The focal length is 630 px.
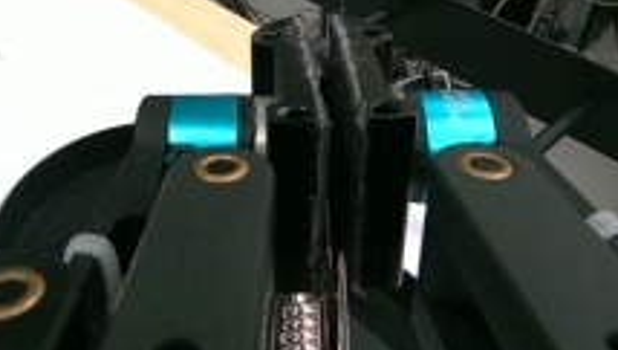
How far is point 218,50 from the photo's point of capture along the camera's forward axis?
0.515 meters

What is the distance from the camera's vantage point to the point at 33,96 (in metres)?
0.453

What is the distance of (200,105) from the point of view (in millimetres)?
93

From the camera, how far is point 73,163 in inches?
14.94

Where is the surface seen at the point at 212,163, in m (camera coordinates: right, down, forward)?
(-0.012, -0.001, 0.076)

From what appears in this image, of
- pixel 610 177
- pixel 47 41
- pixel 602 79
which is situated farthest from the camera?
pixel 610 177

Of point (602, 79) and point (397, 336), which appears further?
point (397, 336)

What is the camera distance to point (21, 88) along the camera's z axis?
1.511 ft

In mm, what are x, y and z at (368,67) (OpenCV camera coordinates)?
(9, -17, 97)

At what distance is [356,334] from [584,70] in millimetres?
194

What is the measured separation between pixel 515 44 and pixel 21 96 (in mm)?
385

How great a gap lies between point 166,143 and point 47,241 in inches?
11.82

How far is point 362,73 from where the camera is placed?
0.311 ft

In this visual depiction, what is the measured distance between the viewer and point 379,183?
0.088m

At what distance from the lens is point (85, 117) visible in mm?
438

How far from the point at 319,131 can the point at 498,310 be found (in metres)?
0.034

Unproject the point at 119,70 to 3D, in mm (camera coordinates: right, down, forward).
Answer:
(-149, -81, 479)

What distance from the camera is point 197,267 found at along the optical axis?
0.060 meters

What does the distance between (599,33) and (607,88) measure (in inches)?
68.33

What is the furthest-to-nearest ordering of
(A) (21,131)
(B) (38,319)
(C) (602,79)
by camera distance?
(A) (21,131) > (C) (602,79) > (B) (38,319)

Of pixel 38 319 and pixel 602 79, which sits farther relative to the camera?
pixel 602 79

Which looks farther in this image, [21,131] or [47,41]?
[47,41]

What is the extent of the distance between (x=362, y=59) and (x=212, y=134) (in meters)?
0.027
